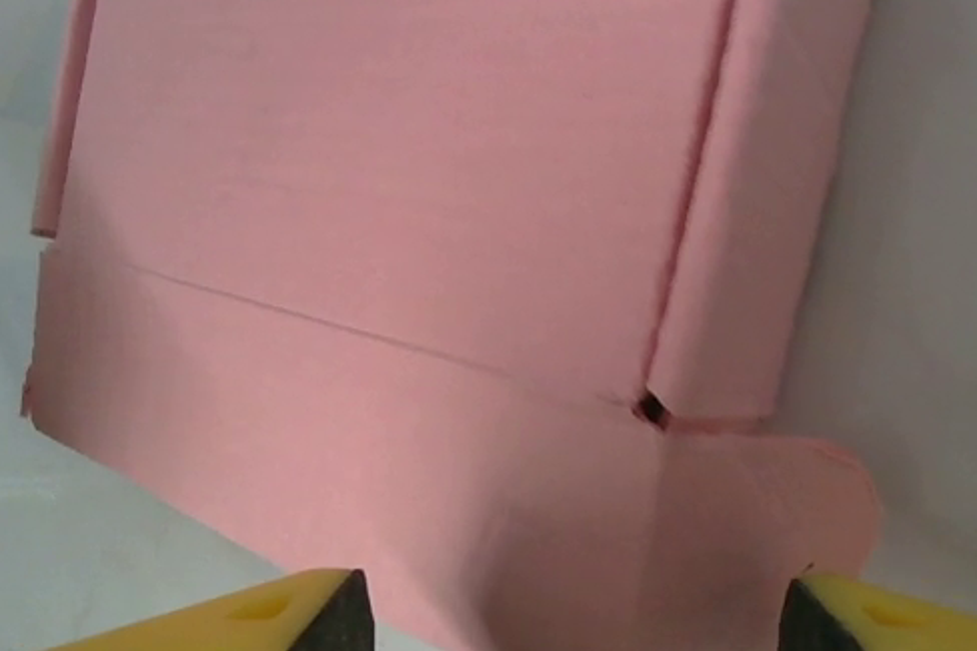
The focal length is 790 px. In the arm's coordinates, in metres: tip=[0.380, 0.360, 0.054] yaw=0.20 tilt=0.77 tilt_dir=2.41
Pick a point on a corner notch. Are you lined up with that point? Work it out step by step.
Corner notch: at (651, 411)
Going straight down, the gripper lands at: (576, 607)
Gap right in the picture ≈ 0.012 m
Gap up in the picture ≈ 0.023 m
Picture right, in the arm's axes = (cos(yaw), sin(yaw)) = (cos(0.20), sin(0.20)) = (0.980, 0.199)
Picture up, in the arm's axes = (-sin(yaw), cos(yaw)) = (-0.199, 0.980)
Move = gap right × picture right + gap up × picture up = 0.012 × (0.980, 0.199) + 0.023 × (-0.199, 0.980) = (0.007, 0.025) m
Target = tip + move = (0.380, 0.360) + (0.007, 0.025) = (0.387, 0.385) m
Distance to move = √(0.007² + 0.025²) = 0.026 m
Lined up (within 0.02 m)? 0.026 ≥ 0.02, so no
